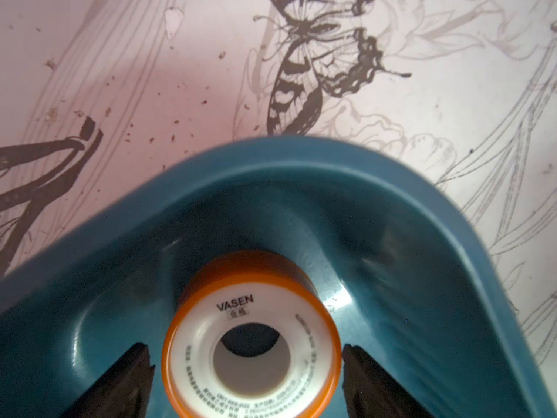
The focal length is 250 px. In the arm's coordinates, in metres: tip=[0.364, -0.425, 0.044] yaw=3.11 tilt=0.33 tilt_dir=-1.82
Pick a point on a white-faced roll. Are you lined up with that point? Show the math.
White-faced roll: at (256, 347)
Where the gripper would land: (245, 327)
Error right in the picture: about 0.005 m
Error up in the picture: about -0.010 m
Picture right, in the arm's axes = (cos(yaw), sin(yaw)) = (cos(3.11), sin(3.11)) = (-1.000, 0.032)
Picture up, in the arm's axes = (-sin(yaw), cos(yaw)) = (-0.032, -1.000)
Move = error right * picture right + error up * picture up = 0.005 * (-1.000, 0.032) + (-0.010) * (-0.032, -1.000) = (-0.005, 0.010) m
Target = tip + move = (0.364, -0.425) + (-0.005, 0.010) = (0.359, -0.415) m
Length of the move = sqrt((-0.005)^2 + 0.010^2) = 0.011 m
Lined up (within 0.02 m)? 0.011 < 0.02, so yes
